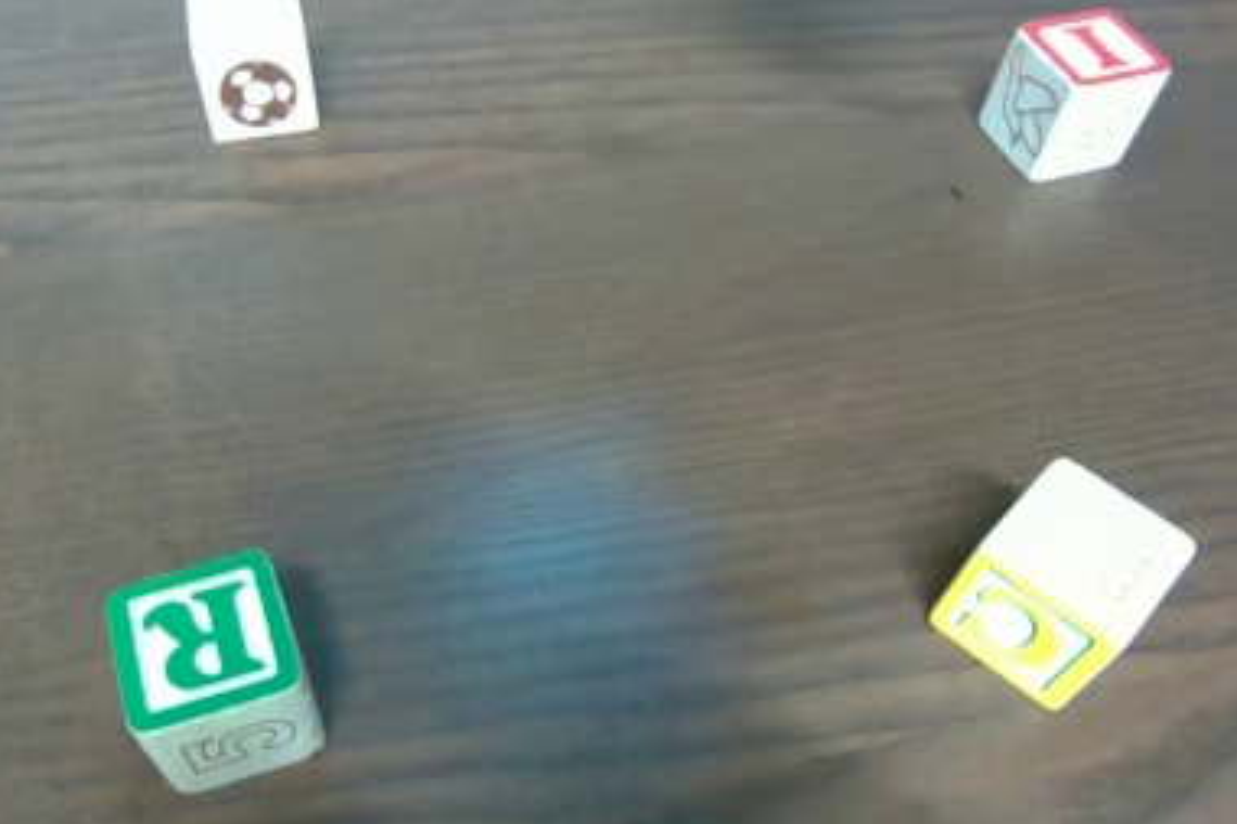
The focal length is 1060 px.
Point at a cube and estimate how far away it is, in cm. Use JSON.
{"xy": [1085, 73], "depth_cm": 27.0}
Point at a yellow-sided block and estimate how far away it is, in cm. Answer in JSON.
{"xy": [1036, 643], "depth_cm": 19.8}
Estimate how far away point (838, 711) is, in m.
0.208
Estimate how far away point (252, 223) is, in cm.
28.6
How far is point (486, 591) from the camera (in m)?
0.223
